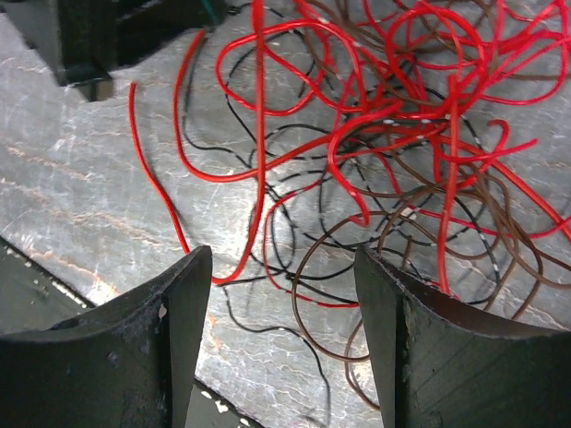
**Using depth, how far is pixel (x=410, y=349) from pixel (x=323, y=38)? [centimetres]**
15.5 cm

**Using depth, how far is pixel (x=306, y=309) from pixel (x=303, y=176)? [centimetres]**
7.2 cm

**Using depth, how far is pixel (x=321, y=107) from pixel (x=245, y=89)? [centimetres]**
4.4 cm

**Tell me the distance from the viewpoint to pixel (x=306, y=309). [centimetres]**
19.8 cm

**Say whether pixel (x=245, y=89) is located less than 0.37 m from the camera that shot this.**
yes

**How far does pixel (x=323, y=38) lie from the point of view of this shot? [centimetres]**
18.2 cm

